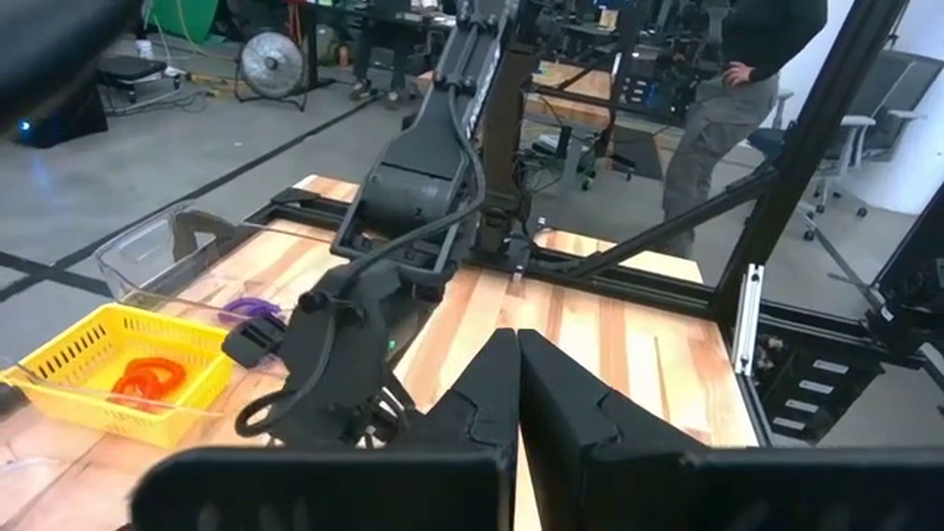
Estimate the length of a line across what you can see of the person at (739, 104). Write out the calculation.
Actual size ≈ 28.2 cm
Edges: (703, 81), (763, 120)
Size in pixels = √((763 − 703)² + (120 − 81)²) = 72 px
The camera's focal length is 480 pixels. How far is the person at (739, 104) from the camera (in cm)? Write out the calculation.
Distance = focal length × actual size ÷ size in pixels = 480 × 28.2 ÷ 72 = 188.0 cm
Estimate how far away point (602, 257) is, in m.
0.73
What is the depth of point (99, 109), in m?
3.11
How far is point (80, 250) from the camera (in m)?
2.08
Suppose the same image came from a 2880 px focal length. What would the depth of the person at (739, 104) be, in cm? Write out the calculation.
Distance = focal length × actual size ÷ size in pixels = 2880 × 28.2 ÷ 72 = 1128.0 cm
